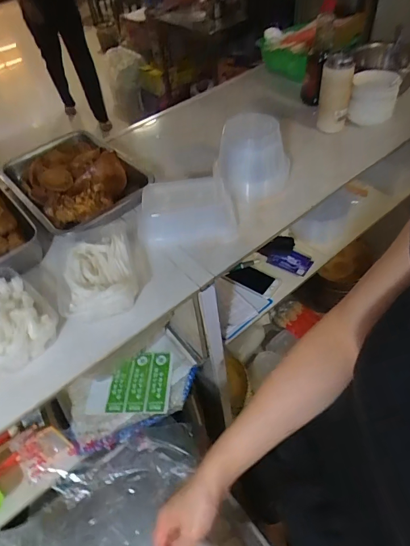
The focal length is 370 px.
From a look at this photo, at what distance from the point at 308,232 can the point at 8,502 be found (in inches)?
30.97

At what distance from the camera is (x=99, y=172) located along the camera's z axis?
0.742 metres

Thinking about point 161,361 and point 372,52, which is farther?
point 372,52

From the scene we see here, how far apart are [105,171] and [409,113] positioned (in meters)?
0.626

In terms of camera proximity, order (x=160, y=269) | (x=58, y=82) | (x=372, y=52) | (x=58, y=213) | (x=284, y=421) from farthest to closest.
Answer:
(x=58, y=82)
(x=372, y=52)
(x=58, y=213)
(x=160, y=269)
(x=284, y=421)

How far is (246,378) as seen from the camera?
1179mm

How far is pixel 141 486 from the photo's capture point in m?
0.621

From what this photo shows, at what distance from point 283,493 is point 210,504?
0.311 ft

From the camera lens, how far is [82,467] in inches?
24.90

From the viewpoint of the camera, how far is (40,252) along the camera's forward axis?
0.599m

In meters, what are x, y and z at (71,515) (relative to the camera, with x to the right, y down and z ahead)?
(-0.215, 0.390, 0.603)

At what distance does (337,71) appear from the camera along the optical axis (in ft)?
2.299

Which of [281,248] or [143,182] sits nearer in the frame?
[143,182]

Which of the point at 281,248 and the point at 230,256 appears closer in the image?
the point at 230,256

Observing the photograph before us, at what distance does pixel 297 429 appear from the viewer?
428mm

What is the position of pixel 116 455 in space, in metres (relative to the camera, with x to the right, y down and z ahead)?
(-0.150, 0.309, 0.633)

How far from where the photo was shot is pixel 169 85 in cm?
261.8

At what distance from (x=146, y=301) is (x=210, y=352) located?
0.730 ft

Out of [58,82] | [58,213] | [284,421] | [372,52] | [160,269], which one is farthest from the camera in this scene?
[58,82]

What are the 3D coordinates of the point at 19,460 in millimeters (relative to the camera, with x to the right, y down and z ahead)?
(-311, 313, 627)

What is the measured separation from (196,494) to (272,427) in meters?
0.110

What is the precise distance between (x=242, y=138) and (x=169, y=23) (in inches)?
71.78

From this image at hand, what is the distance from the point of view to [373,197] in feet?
3.096
